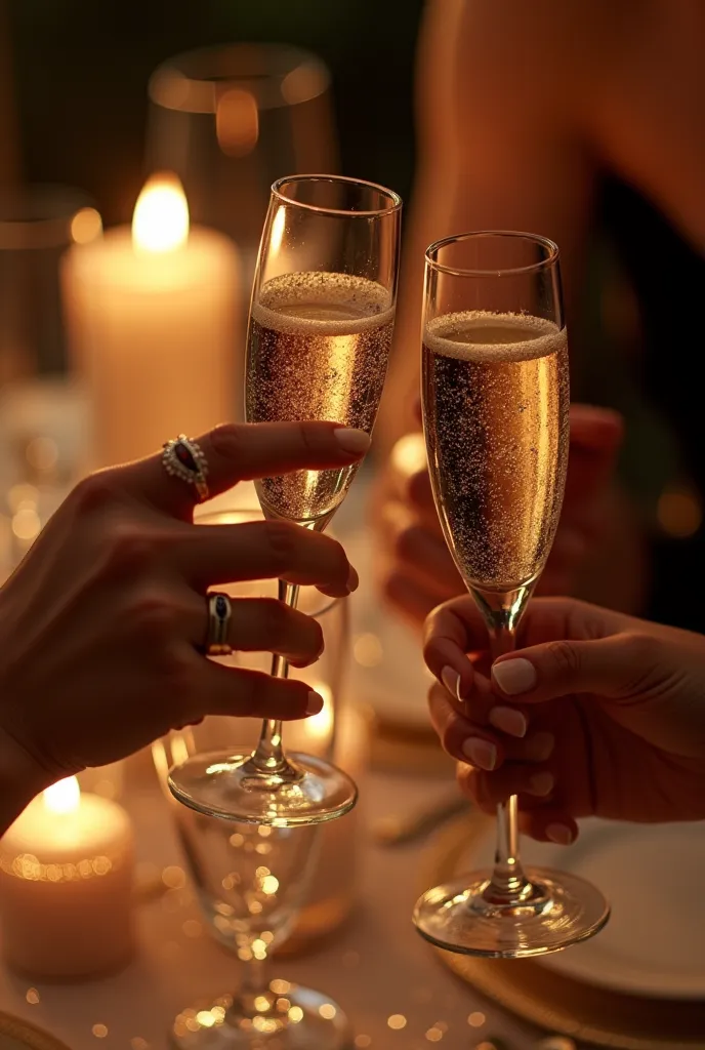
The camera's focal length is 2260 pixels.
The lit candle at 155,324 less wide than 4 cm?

no

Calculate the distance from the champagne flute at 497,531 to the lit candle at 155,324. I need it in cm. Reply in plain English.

Close to 39.6 cm.

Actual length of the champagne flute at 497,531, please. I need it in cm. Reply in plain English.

I make the champagne flute at 497,531 about 21.5 cm.

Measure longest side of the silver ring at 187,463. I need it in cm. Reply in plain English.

Approximately 2.0 cm.

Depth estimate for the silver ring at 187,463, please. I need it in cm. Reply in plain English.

Its depth is about 64.4 cm.

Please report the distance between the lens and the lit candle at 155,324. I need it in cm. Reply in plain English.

Roughly 103.4 cm from the viewpoint.

